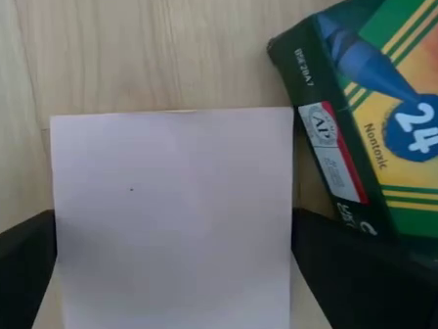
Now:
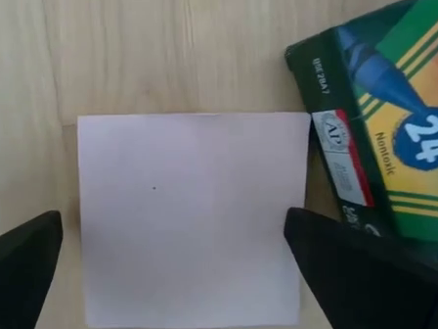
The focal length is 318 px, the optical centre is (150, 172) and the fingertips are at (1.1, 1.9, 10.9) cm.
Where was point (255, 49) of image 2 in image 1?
[237, 43]
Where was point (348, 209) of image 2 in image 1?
[342, 206]
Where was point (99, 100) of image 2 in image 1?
[76, 100]
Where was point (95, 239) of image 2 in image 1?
[74, 244]
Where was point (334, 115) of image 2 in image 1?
[321, 107]
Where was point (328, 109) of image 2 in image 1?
[313, 102]
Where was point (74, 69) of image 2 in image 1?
[50, 68]
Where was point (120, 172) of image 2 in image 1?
[99, 176]
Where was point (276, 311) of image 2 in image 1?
[266, 321]
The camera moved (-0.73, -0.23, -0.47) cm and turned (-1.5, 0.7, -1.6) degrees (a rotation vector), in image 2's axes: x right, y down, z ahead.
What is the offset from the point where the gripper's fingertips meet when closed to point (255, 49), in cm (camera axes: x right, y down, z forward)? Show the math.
Match in image 1: (237, 43)
Lens distortion: small
With the camera's turn undone = (237, 43) rotated by (1.5, -0.7, 1.6) degrees = (237, 36)
Shift in x = 237 - 255 = -18 px
Pixels from centre = 237 - 150 = 87 px
Depth = (focal length * move right - pixels from centre * move ahead) / shift = (318 * (-0.73) - 87 * (-0.47)) / (-18) = (-232.14 - (-40.89)) / (-18) = -191.25 / (-18) = 10.6 cm
Right of the camera = (x - centre x) * depth / focal length = (255 - 150) * 10.6 / 318 = 3.5 cm
Down from the camera = (y - centre y) * depth / focal length = (49 - 172) * 10.6 / 318 = -4.1 cm
Offset = (right, down, depth) - fingertips = (3.5, -4.1, 10.6) - (1.1, 1.9, 10.9) = (2.4, -6.0, -0.3) cm
Between the fingers? no
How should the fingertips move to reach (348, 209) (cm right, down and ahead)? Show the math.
Match in image 1: (342, 206)
Lens distortion: small
With the camera's turn undone = (342, 206) rotated by (1.5, -0.7, 1.6) degrees = (335, 203)
Shift in x = 335 - 348 = -13 px
Pixels from centre = 335 - 150 = 185 px
Depth = (focal length * move right - pixels from centre * move ahead) / shift = (318 * (-0.73) - 185 * (-0.47)) / (-13) = (-232.14 - (-86.95)) / (-13) = -145.19 / (-13) = 11.2 cm
Right of the camera = (x - centre x) * depth / focal length = (348 - 150) * 11.2 / 318 = 7.0 cm
Down from the camera = (y - centre y) * depth / focal length = (209 - 172) * 11.2 / 318 = 1.3 cm
Offset = (right, down, depth) - fingertips = (7.0, 1.3, 11.2) - (1.1, 1.9, 10.9) = (5.9, -0.6, 0.3) cm
Between the fingers? no
